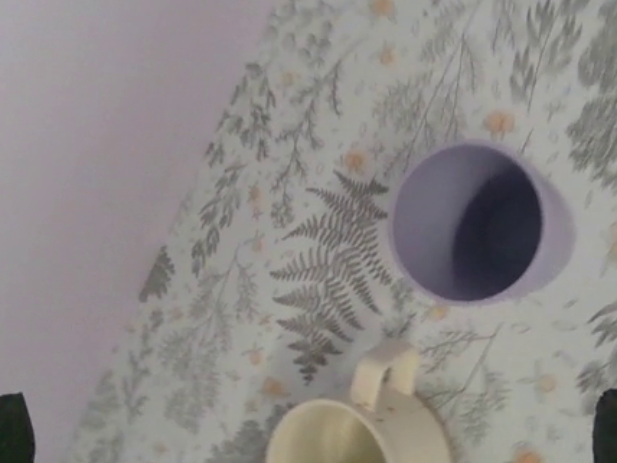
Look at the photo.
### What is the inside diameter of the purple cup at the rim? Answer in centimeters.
7.1 centimetres

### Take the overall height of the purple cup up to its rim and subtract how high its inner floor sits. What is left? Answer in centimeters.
10.0 centimetres

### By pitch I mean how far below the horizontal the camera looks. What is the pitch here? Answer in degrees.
54°

